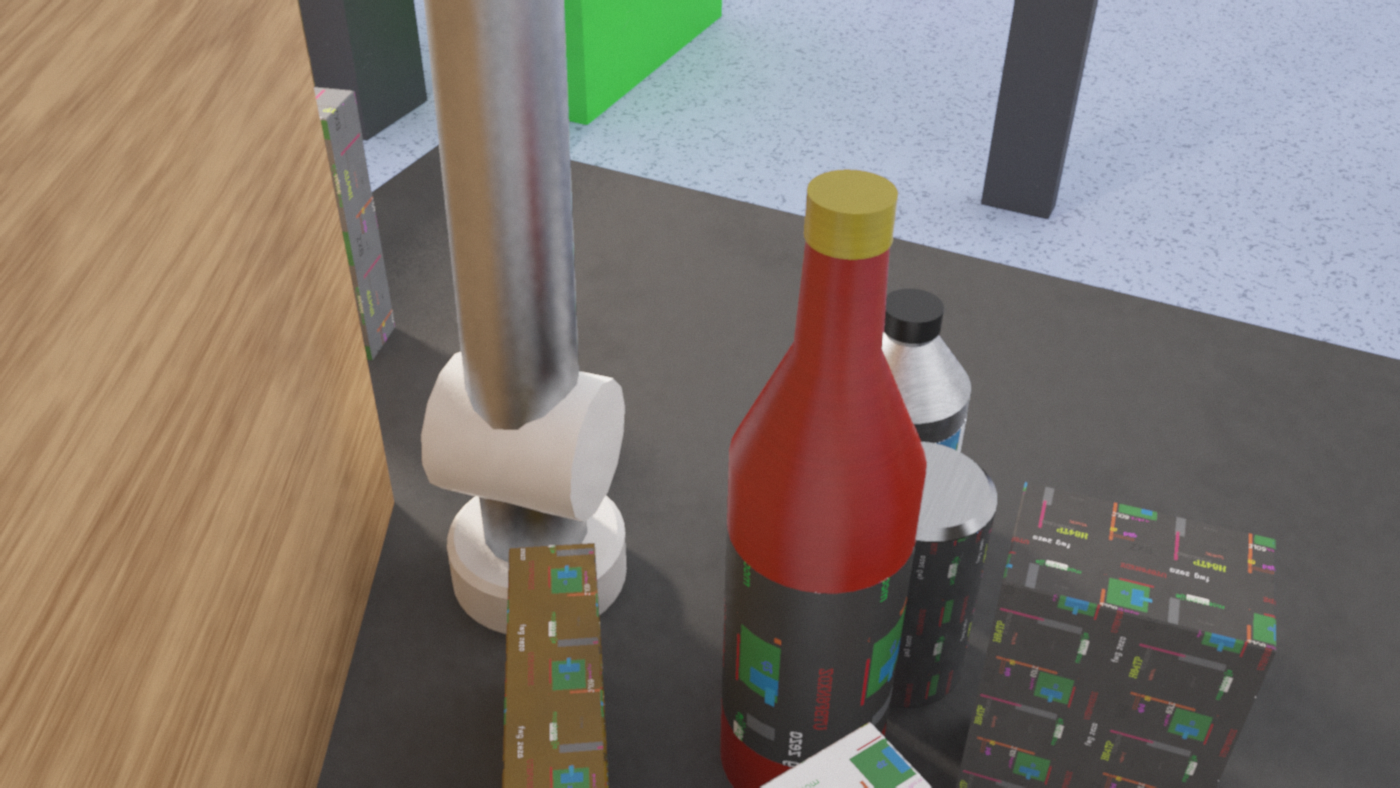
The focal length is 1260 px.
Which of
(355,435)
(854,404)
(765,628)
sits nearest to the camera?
(854,404)

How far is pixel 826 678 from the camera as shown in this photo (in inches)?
19.93

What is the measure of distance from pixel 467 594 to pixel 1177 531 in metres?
0.347

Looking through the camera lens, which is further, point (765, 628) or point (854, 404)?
point (765, 628)

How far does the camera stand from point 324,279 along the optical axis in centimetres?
59.0

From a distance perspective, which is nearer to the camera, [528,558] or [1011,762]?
[1011,762]

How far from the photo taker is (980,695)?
51.2 centimetres

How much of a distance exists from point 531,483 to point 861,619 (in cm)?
18.2

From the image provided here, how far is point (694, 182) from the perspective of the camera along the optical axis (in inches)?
100.71

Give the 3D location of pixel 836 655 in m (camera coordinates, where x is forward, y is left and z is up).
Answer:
(0.498, -0.054, -0.104)

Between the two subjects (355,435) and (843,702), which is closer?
(843,702)

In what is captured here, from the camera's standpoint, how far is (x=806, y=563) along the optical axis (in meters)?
0.467

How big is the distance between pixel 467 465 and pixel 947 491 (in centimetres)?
22.5

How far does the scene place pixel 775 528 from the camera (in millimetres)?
463

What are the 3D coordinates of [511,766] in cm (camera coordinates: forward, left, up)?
(48.2, 7.2, -14.3)

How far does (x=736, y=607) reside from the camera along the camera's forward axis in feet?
1.674

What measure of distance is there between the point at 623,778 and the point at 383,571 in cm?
19.0

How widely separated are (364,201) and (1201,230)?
6.632 feet

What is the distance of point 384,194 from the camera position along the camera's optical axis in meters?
1.017

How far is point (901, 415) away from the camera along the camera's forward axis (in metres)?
0.459

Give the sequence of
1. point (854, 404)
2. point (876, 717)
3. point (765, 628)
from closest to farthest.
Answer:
point (854, 404) → point (765, 628) → point (876, 717)

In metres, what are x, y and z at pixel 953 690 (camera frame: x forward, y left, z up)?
(0.627, -0.127, -0.148)

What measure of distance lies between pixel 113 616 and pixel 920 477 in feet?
0.907
